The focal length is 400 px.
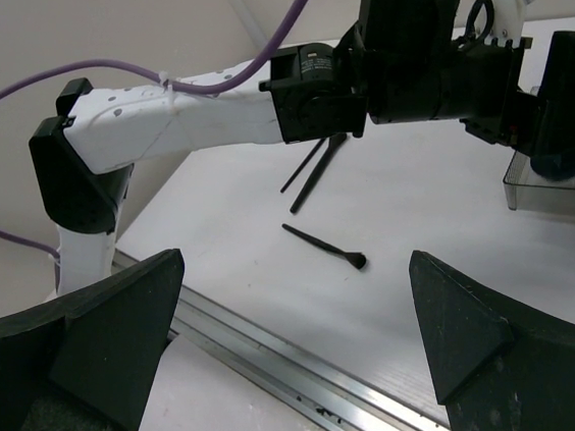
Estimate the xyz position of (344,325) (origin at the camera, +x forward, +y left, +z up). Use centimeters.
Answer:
(51.4, -7.3, -14.2)

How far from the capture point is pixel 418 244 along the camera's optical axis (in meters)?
0.532

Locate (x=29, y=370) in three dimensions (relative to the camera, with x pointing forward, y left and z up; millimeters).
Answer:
(72, 45, -27)

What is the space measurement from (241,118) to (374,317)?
308mm

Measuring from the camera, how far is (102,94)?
36.1 cm

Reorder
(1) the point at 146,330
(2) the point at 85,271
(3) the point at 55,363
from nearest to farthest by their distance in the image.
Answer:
1. (3) the point at 55,363
2. (1) the point at 146,330
3. (2) the point at 85,271

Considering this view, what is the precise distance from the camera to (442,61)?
0.296 meters

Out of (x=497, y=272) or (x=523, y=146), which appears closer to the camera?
(x=523, y=146)

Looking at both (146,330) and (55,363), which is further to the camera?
(146,330)

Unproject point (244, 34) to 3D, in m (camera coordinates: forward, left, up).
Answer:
(1.104, 0.120, 0.504)

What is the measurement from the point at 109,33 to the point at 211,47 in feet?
0.863

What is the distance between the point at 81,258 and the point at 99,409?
1.230 ft

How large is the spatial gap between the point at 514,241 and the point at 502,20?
27.1 cm

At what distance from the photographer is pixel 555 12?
0.656 meters

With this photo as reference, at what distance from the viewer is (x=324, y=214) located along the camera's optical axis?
2.116 ft

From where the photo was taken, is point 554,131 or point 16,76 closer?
point 554,131

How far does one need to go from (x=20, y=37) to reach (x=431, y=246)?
2.613 feet

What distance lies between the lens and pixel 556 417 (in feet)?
0.200

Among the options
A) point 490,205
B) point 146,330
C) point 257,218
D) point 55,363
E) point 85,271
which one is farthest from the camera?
point 257,218

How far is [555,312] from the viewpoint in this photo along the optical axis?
0.405 meters

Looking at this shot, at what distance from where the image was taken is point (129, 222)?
949 mm

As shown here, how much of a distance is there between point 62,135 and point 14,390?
313 millimetres

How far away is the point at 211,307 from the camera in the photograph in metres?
0.643
